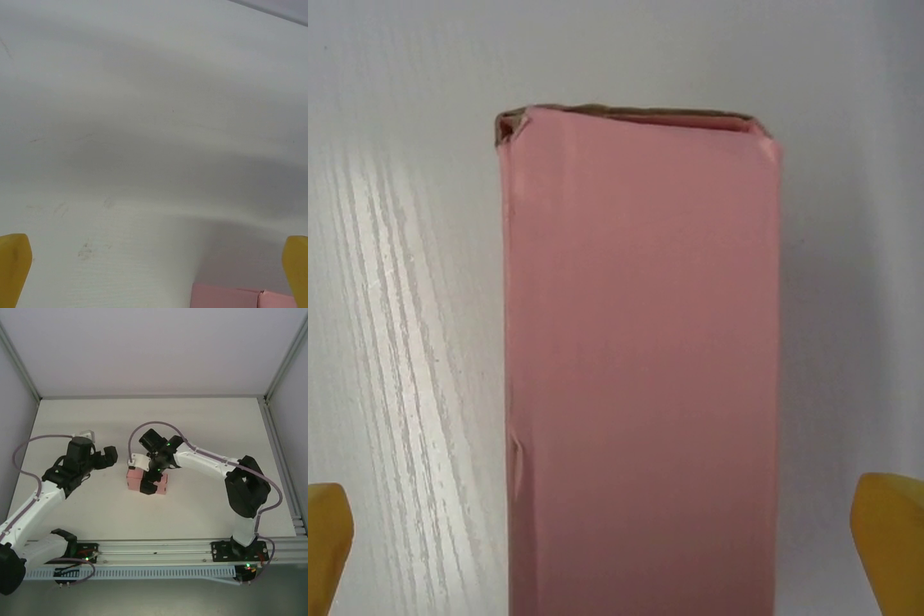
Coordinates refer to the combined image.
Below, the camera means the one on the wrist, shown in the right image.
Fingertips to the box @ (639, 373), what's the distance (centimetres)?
3.2
